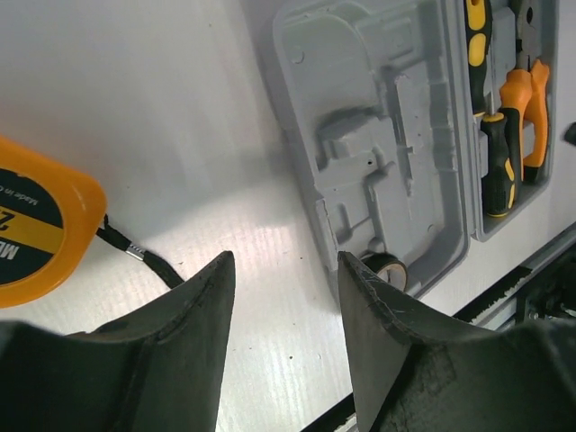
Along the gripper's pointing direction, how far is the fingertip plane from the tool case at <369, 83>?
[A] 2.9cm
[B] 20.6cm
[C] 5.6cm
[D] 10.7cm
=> D
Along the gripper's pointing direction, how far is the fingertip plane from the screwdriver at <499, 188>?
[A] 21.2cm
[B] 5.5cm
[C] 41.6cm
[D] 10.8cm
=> D
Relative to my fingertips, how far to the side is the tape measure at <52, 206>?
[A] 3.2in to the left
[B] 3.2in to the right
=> A
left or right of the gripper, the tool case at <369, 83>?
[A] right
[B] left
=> A
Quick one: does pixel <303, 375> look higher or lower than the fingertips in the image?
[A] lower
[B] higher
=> A
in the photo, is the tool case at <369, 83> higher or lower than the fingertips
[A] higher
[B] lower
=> A
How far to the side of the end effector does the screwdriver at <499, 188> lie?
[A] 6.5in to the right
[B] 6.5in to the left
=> A
